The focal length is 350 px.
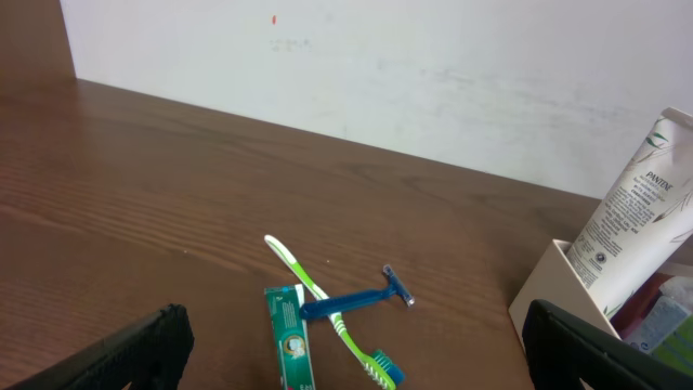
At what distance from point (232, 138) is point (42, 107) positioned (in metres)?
0.277

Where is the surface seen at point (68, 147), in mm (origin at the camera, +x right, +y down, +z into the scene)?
(-354, -61, 439)

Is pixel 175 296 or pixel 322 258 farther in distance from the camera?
pixel 322 258

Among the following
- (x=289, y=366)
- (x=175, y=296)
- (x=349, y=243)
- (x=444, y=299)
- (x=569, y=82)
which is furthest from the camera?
(x=569, y=82)

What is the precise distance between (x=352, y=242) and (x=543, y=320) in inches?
12.13

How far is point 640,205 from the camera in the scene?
241 millimetres

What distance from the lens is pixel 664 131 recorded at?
238 mm

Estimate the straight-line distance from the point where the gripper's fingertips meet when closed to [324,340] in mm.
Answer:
199

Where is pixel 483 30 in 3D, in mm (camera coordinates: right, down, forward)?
(193, -238, 503)

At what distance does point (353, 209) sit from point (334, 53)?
263 millimetres

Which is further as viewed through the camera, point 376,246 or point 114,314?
point 376,246

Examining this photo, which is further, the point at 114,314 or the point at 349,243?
the point at 349,243

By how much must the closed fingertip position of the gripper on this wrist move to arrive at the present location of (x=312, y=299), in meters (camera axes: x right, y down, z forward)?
(-0.031, 0.056, 0.209)

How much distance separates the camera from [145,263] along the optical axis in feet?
1.014

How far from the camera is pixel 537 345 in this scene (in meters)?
0.088

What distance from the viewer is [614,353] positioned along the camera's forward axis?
0.221ft

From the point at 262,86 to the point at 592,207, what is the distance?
591 mm

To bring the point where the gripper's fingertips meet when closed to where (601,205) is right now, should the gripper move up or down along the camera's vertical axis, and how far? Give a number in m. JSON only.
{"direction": "up", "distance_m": 0.026}

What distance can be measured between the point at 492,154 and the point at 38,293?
23.75 inches

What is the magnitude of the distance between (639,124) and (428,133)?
323mm

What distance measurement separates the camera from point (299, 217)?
0.410 m

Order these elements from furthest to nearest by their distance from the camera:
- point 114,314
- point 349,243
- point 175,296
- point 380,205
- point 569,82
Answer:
point 569,82 → point 380,205 → point 349,243 → point 175,296 → point 114,314

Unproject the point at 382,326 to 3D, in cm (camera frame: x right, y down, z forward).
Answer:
(2.8, 11.2, 30.1)

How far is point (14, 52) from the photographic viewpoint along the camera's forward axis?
525mm

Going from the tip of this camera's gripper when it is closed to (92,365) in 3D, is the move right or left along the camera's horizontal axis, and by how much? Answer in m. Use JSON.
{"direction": "left", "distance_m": 0.046}

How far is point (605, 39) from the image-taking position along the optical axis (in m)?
0.487

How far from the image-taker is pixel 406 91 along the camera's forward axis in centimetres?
56.4
